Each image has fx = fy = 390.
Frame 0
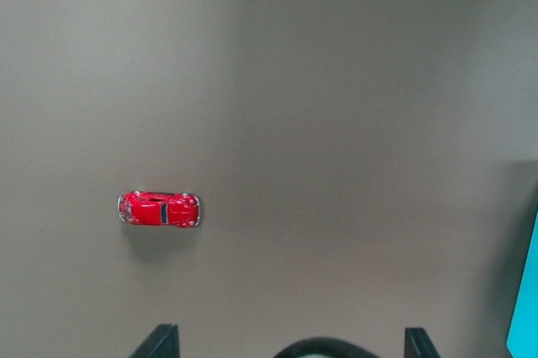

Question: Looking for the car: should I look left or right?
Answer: left

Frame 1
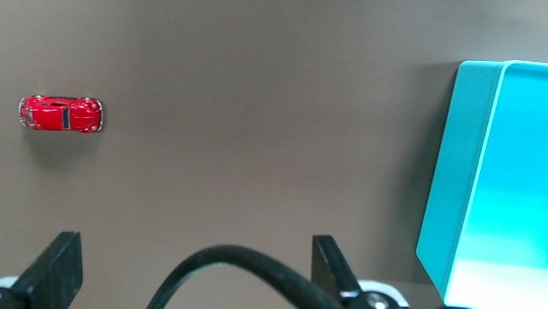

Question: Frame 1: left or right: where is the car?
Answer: left

